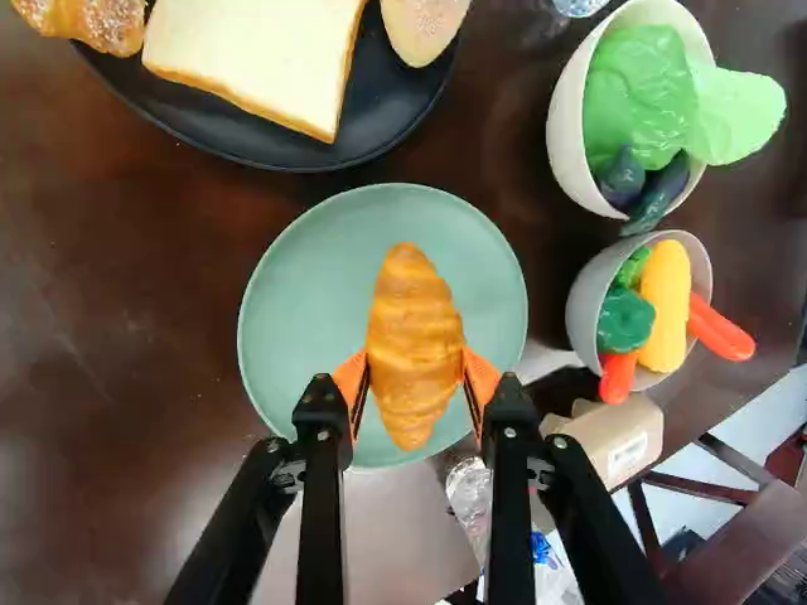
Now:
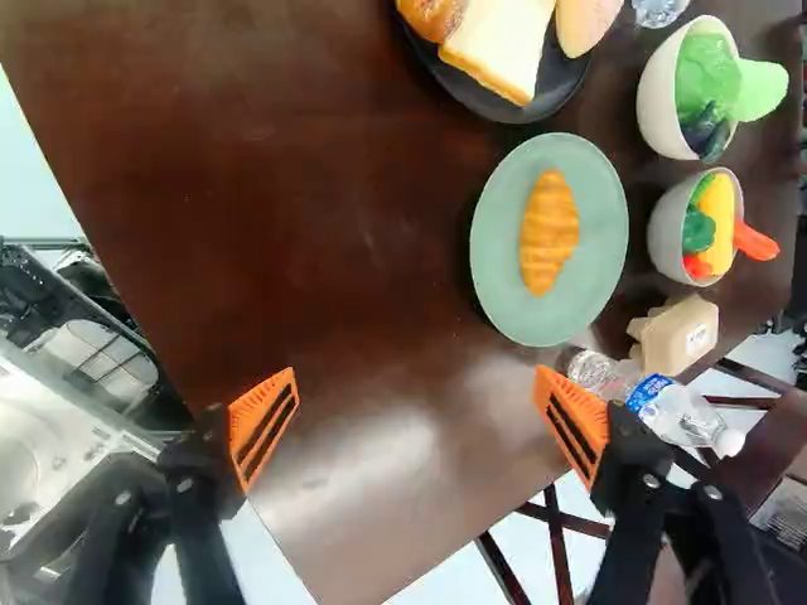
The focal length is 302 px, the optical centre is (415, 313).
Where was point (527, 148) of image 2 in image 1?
[335, 208]
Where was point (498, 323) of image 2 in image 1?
hidden
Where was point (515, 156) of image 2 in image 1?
[313, 221]
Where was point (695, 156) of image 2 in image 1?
[622, 216]
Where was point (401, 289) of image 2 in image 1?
[139, 408]
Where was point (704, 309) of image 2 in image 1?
[642, 414]
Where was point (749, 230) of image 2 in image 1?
[714, 314]
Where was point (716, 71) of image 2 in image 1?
[651, 89]
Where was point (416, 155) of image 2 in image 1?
[140, 222]
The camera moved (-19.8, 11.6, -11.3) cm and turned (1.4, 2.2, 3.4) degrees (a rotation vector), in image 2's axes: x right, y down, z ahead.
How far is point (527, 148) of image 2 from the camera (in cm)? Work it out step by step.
Match in image 1: (335, 208)
Lens distortion: small
Corrected for the turn = (335, 208) rotated by (-1.4, -2.2, -3.4) degrees = (317, 220)
Shift in x = 317 - 527 = -210 px
Pixels from centre = 317 - 415 = -98 px
Depth = (focal length × move right - pixels from centre × move ahead) / shift = (302 × (-19.8) - (-98) × (-11.3)) / (-210) = (-5979.6 - 1107.4) / (-210) = -7087 / (-210) = 33.7 cm
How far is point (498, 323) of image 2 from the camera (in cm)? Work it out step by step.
Match in image 1: hidden, so can't triangulate
Depth by eye ≈ 37.0 cm
